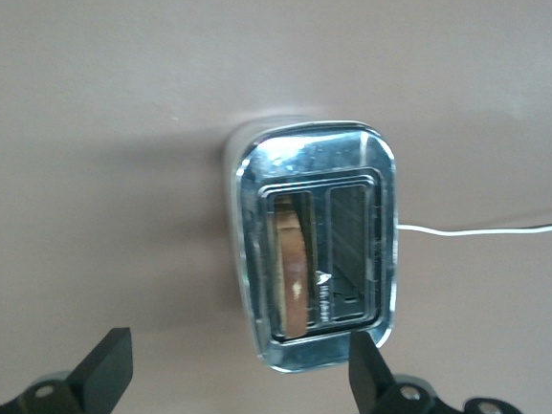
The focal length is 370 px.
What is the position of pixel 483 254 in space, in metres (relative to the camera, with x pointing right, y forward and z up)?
(0.341, 0.611, -0.079)

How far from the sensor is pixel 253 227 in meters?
0.334

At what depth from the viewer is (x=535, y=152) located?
22.85 inches

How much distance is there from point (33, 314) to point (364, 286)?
0.441m

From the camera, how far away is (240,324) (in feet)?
1.836

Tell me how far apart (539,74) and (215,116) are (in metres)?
0.480

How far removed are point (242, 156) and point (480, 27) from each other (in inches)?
16.63

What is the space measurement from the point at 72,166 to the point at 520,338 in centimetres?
78.8

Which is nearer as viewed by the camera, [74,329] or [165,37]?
[165,37]

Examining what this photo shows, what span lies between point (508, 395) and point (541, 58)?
0.599 metres

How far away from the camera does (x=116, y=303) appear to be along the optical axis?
20.22 inches

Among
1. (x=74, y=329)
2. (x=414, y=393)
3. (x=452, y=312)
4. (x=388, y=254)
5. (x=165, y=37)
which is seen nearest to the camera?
(x=414, y=393)

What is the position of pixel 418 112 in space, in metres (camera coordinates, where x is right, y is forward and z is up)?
(0.203, 0.527, 0.135)

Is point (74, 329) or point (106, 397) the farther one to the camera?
point (74, 329)

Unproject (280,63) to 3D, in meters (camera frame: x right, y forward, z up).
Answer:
(0.006, 0.475, 0.185)

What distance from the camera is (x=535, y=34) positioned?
532mm

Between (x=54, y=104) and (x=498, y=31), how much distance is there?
60.0cm

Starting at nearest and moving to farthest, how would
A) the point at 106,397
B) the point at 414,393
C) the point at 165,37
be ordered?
the point at 414,393 < the point at 106,397 < the point at 165,37

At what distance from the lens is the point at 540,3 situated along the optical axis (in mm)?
522

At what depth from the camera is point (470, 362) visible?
2.188 feet

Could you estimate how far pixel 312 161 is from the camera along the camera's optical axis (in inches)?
12.83

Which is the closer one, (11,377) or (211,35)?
(211,35)

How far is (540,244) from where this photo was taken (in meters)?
0.628
